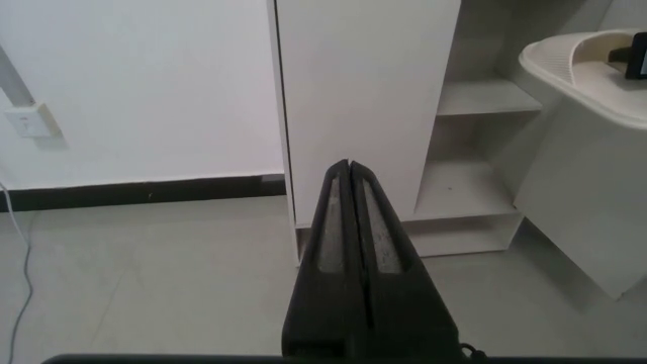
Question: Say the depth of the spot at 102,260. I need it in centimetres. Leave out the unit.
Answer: 68.1

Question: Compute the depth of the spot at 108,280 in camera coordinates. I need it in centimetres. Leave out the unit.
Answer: 64.8

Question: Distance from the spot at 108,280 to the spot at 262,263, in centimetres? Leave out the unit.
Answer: 30.2

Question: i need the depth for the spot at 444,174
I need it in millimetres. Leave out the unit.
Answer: 684

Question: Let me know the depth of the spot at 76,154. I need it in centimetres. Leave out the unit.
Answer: 70.9

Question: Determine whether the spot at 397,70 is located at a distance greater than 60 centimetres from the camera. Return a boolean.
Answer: False

